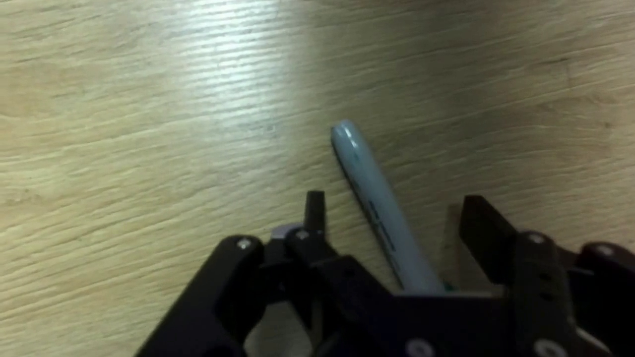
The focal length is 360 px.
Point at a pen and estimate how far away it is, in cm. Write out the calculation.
Location: (417, 276)
Edge pixels: (369, 219), (398, 204)
Size in the image = sqrt((398 - 369)^2 + (219 - 204)^2) = 33 px
Real size: about 1.5 cm
Depth = focal length * real size / size in the image = 360 * 1.5 / 33 = 16.4 cm
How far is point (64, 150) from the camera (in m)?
0.170
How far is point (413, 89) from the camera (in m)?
0.185
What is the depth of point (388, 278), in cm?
18.2
